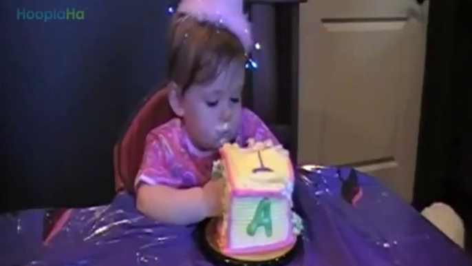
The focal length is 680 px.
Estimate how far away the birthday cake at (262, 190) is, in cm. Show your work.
Opposite edges: (252, 140), (252, 254)
Actual size ≈ 14.3 cm
Apparent size = 254 - 140 = 114 px
Distance = focal length × actual size / apparent size = 680 × 14.3 / 114 = 85.3 cm
